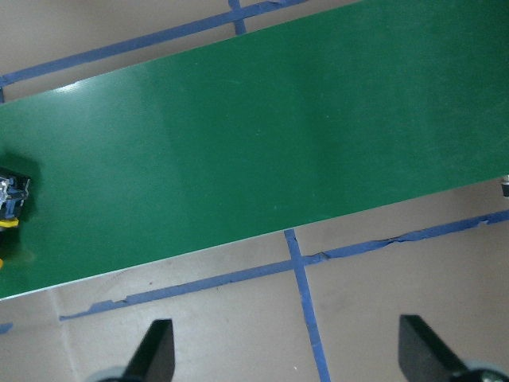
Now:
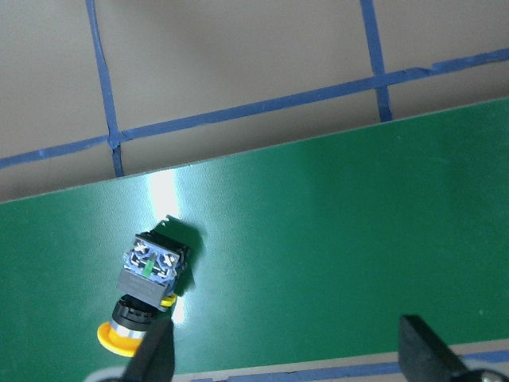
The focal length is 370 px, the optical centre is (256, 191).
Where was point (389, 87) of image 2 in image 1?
[245, 20]
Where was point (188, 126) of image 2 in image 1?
[66, 67]
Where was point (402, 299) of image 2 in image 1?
[247, 195]
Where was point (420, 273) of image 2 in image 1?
[260, 171]
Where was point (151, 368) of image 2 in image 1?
on the gripper
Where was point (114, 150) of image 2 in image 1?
out of view
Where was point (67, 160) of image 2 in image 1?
out of view
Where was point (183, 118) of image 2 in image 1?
[60, 59]
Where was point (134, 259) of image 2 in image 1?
out of view
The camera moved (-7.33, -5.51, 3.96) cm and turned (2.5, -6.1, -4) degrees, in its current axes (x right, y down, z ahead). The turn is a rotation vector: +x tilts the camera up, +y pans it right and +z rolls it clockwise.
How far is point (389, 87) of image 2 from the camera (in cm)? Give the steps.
Match in image 1: (245, 20)
Lens distortion: small
Corrected for the turn = (245, 20) rotated by (-2.5, 6.1, 4) degrees = (296, 40)
Disparity in x = 296 - 389 = -93 px
Pixels from centre = 296 - 256 = 40 px
Depth = (focal length * move right - pixels from centre * move ahead) / disparity = (370 * (-7.33) - 40 * 3.96) / (-93) = (-2712.1 - 158.4) / (-93) = -2870.5 / (-93) = 30.9 cm
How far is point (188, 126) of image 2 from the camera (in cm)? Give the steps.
Match in image 1: (66, 67)
Lens distortion: small
Corrected for the turn = (66, 67) rotated by (-2.5, 6.1, 4) degrees = (123, 79)
Disparity in x = 123 - 188 = -65 px
Pixels from centre = 123 - 256 = -133 px
Depth = (focal length * move right - pixels from centre * move ahead) / disparity = (370 * (-7.33) - (-133) * 3.96) / (-65) = (-2712.1 - (-526.68)) / (-65) = -2185.42 / (-65) = 33.6 cm
